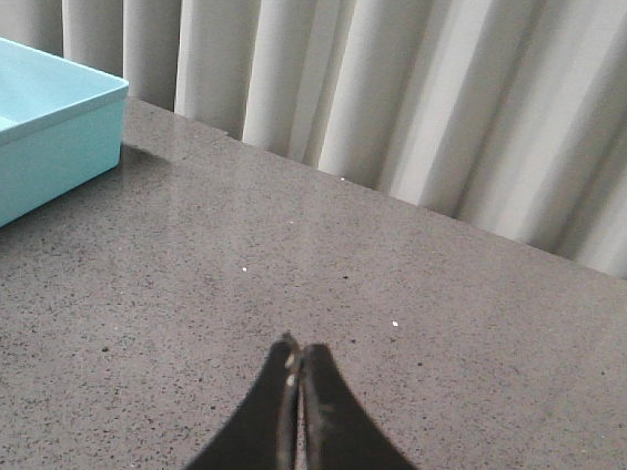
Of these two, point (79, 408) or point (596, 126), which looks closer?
point (79, 408)

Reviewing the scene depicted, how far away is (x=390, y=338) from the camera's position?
0.494 m

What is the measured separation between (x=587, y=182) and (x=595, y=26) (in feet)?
0.604

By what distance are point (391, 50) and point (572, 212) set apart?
30.3 centimetres

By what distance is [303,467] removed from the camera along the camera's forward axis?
0.094 meters

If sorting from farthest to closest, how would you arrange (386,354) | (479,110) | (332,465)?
(479,110), (386,354), (332,465)

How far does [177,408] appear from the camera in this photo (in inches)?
15.26

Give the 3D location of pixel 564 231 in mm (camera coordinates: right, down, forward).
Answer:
(322, -5, 707)

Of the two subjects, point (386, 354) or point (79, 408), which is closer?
point (79, 408)

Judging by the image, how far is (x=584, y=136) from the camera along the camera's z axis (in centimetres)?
62.6

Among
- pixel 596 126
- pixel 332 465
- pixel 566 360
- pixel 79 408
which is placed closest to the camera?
pixel 332 465

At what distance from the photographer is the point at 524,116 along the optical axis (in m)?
0.656

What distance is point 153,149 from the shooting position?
71.0 cm

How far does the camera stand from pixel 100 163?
0.612m

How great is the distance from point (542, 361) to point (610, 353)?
3.32 inches

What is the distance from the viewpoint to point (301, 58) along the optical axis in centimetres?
72.4

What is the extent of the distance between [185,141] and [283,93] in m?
0.150

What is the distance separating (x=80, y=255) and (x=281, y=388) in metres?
0.464

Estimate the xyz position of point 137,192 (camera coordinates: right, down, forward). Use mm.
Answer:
(-200, -48, 614)

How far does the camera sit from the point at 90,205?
0.573m

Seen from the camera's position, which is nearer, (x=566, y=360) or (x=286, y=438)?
(x=286, y=438)

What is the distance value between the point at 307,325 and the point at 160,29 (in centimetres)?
52.3

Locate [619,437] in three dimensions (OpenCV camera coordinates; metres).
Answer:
(0.247, 0.164, 0.448)
